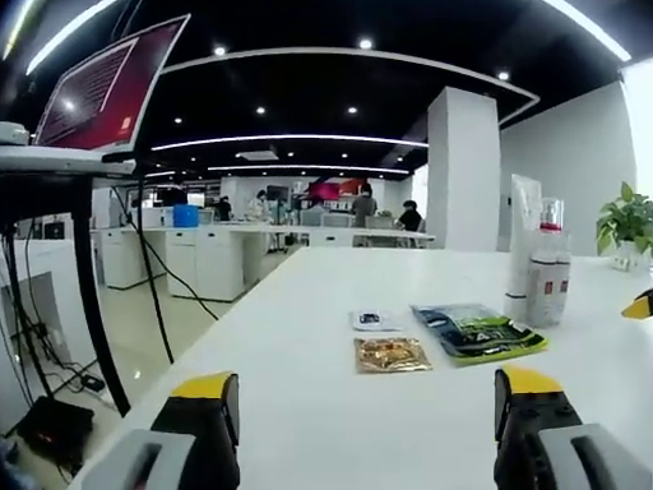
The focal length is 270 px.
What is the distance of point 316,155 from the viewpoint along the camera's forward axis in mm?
5333

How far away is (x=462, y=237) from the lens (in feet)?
8.776

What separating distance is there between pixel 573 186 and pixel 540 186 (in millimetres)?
2891

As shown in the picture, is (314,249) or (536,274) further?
(314,249)

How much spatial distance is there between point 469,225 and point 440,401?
2.943 meters

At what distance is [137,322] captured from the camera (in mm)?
1821

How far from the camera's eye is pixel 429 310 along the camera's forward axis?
12.62 inches

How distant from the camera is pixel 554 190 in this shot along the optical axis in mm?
2239

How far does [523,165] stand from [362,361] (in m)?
3.879

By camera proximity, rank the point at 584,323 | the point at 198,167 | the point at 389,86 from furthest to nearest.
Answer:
the point at 198,167
the point at 389,86
the point at 584,323

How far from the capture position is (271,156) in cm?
518.5

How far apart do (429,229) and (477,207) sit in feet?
2.378

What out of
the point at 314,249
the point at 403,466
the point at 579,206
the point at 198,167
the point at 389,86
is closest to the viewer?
the point at 403,466

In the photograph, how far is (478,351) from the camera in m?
0.205

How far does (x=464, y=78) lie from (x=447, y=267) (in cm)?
306.3

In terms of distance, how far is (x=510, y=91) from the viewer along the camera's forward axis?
2.381 metres

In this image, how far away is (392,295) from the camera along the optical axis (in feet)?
1.322

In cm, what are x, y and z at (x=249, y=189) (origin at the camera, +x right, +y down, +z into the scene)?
(-161.5, -113.8, 535.8)

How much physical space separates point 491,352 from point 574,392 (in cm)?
9.3

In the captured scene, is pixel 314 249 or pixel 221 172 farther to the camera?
pixel 221 172

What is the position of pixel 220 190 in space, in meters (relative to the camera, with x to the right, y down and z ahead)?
(-2.272, -1.134, 5.321)

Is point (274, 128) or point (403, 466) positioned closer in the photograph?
point (403, 466)

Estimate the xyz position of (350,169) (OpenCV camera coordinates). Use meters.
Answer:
(0.442, -1.493, 5.155)
